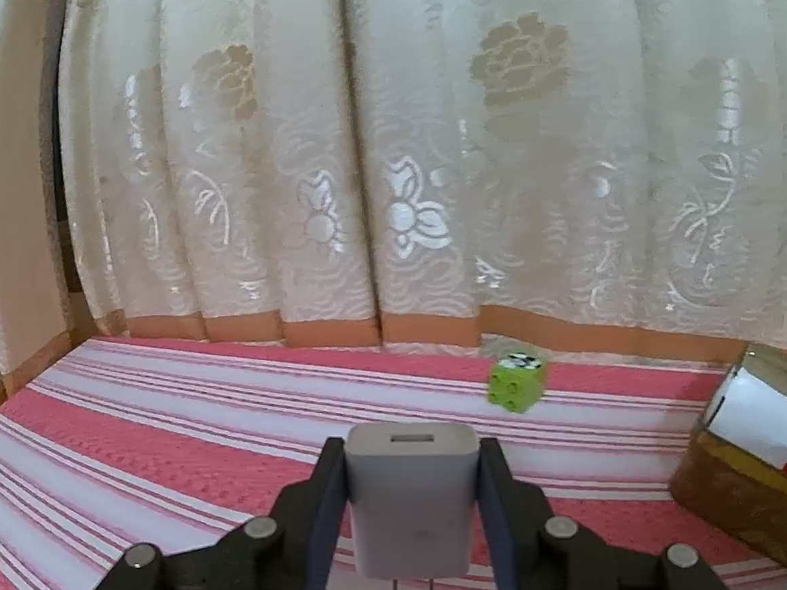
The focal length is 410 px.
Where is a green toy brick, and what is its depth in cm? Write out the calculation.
Location: (518, 375)
Endpoints: (509, 410), (524, 353)
Size in the image = √((524 - 509)² + (410 - 353)²) = 59 px
Physical size ≈ 4.6 cm
Depth = focal length × physical size / size in the image = 410 × 4.6 / 59 = 32.0 cm
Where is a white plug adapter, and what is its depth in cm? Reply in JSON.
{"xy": [409, 473], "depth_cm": 11.0}
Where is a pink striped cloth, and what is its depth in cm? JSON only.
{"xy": [165, 443], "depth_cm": 26.0}
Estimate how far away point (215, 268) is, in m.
0.37
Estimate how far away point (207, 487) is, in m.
0.23
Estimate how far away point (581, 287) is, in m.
0.34
